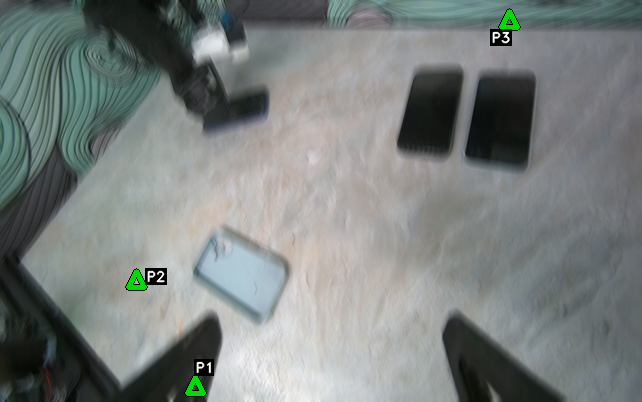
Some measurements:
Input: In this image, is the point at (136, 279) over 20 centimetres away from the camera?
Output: yes
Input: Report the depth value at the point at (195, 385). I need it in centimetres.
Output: around 8.2 centimetres
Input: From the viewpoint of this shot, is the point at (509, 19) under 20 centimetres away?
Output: no
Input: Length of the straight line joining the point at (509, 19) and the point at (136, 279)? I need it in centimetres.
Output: around 76.1 centimetres
